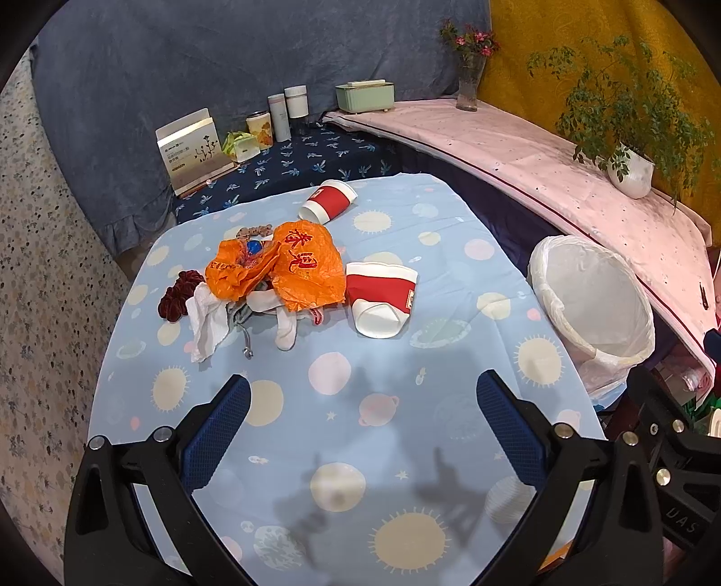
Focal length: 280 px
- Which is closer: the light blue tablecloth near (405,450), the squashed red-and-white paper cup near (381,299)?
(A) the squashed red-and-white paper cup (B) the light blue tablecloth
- (B)
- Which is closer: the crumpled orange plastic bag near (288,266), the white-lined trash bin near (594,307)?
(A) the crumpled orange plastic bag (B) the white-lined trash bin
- (A)
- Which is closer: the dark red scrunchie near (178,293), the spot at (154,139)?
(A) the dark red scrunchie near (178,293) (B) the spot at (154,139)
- (A)
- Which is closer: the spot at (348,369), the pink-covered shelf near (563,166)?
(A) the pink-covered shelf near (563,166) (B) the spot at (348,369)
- (B)
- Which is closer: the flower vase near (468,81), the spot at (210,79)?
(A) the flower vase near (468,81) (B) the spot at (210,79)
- (B)
